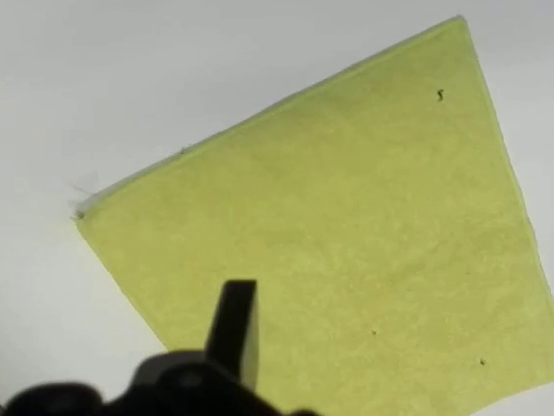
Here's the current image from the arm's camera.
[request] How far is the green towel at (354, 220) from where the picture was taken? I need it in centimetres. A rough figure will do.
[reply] It's about 57 centimetres away.
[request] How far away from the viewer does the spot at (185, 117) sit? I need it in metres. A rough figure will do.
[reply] Its depth is about 0.52 metres.
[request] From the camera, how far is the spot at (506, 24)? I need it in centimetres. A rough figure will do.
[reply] I'd estimate 50 centimetres.
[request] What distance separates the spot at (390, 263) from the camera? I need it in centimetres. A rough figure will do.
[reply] Its depth is about 59 centimetres.
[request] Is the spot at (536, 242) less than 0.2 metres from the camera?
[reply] Nope
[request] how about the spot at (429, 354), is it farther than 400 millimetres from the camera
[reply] Yep
